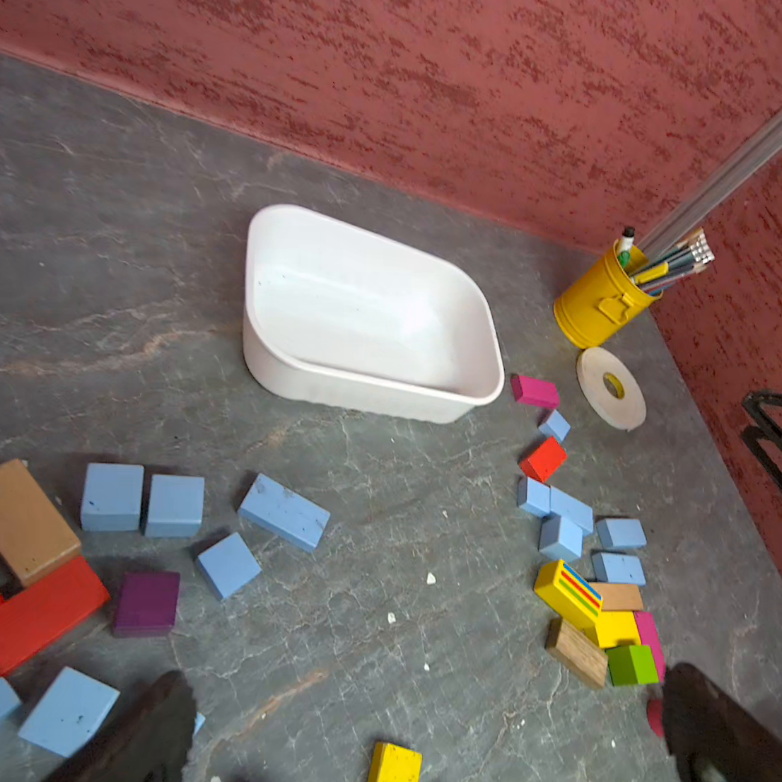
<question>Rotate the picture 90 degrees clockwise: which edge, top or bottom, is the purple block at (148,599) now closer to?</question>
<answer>top</answer>
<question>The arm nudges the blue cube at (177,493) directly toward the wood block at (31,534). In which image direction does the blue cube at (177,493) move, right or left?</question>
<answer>left</answer>
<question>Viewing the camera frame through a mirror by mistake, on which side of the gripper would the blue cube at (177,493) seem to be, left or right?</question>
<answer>right</answer>
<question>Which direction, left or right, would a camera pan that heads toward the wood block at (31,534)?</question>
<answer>left</answer>
